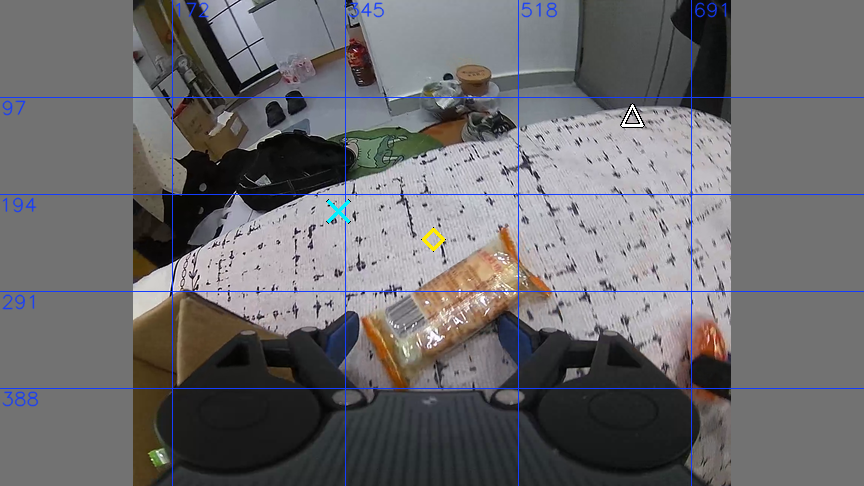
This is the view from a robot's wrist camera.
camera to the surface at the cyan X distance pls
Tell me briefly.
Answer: The camera is 21.6 cm from the surface at the cyan X.
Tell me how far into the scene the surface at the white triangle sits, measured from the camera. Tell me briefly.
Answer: About 21.1 cm.
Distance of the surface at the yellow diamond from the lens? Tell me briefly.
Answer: Maybe 19.1 cm.
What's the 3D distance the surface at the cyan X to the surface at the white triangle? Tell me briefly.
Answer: 31.2 cm or so.
